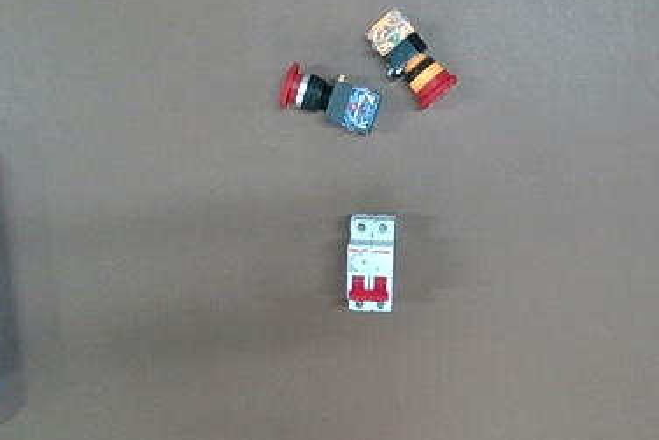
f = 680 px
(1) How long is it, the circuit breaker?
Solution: 7.6 cm
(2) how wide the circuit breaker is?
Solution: 3.7 cm
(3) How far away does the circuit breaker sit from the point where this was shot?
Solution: 52.9 cm
